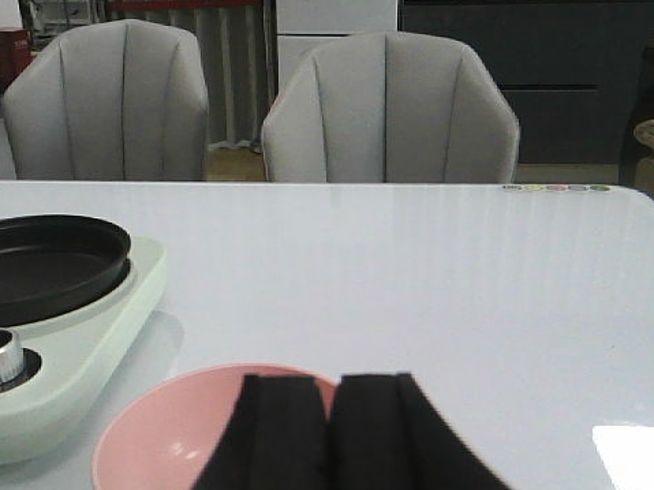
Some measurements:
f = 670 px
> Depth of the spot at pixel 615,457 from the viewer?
41.2 centimetres.
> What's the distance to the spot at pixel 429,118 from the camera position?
133.0 centimetres.
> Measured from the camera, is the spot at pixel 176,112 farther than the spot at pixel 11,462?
Yes.
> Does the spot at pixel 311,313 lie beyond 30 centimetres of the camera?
Yes.
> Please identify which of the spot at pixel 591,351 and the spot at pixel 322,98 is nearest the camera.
The spot at pixel 591,351.
